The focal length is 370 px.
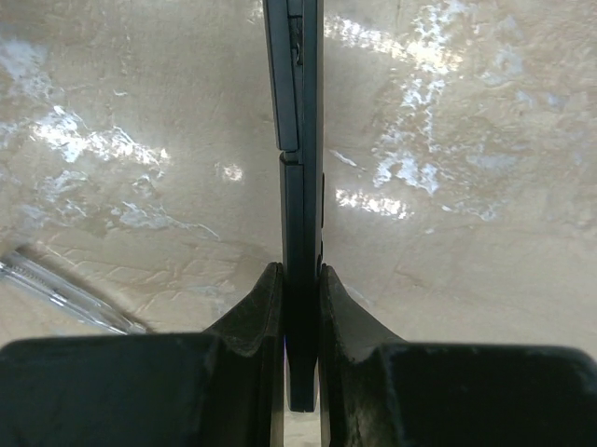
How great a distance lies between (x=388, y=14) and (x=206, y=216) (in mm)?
109

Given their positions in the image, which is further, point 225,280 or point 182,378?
point 225,280

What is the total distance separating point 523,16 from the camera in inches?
5.43

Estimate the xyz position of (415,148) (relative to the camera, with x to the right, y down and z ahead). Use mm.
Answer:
(47, -34, 156)

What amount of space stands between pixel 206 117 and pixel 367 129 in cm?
6.6

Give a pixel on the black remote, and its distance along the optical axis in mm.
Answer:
(300,140), 99 mm

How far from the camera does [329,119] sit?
150mm

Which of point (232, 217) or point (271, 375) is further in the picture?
point (232, 217)

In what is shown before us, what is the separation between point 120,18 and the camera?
0.432ft

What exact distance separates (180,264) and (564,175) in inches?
7.14

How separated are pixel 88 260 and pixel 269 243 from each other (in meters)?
0.085

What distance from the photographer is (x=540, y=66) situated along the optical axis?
145mm

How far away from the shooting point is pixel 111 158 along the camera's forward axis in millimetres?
151

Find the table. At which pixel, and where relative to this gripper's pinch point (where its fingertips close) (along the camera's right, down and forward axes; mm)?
[485, 140], offset (78, -56, 7)

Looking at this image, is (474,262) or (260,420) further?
(474,262)

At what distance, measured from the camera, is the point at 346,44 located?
139mm

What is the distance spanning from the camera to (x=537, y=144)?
158 millimetres

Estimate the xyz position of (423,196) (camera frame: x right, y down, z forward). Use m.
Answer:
(0.053, -0.015, 0.165)

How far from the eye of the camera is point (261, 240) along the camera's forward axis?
170 millimetres
